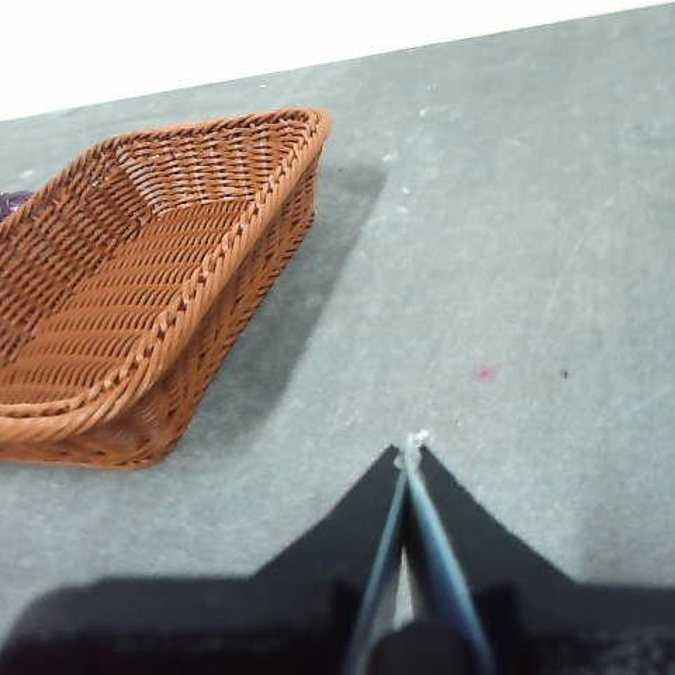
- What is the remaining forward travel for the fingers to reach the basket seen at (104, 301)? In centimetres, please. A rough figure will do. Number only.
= 27
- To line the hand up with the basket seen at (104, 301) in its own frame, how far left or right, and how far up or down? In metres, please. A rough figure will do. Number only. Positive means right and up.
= [-0.20, -0.05]
